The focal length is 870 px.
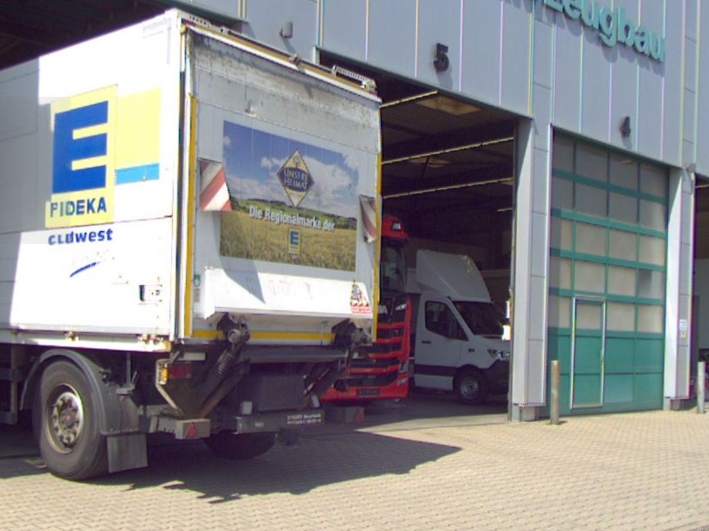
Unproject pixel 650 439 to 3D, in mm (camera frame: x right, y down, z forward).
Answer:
(4136, 2383, 12613)

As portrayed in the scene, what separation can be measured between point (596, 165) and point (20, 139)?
11.3 m

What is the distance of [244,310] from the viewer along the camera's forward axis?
670 centimetres

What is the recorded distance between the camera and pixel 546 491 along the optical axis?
806 centimetres

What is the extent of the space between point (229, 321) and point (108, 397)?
121cm

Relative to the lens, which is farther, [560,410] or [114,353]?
[560,410]

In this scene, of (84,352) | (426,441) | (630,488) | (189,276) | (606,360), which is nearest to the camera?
(189,276)

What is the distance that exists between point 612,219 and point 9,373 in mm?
12058

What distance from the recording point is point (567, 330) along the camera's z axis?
15.5m

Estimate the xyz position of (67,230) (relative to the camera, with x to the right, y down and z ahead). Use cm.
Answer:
(-244, -29, 719)

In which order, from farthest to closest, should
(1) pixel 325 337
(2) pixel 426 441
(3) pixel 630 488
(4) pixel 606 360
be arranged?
(4) pixel 606 360
(2) pixel 426 441
(3) pixel 630 488
(1) pixel 325 337

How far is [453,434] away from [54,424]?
5.95 metres

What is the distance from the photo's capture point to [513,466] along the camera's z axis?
30.6ft

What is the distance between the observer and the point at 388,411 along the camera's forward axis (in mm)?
14950

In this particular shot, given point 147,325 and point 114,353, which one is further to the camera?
point 114,353

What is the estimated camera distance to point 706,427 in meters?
14.6

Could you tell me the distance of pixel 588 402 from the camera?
1594cm

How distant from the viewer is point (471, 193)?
134 ft

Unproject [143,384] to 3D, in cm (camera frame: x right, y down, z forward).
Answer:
(-178, 96, 709)

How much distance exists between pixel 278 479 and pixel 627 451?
533 centimetres

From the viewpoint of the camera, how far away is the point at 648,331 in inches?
694

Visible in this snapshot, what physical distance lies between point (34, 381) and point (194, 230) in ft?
8.00

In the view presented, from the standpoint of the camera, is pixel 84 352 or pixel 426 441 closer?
pixel 84 352
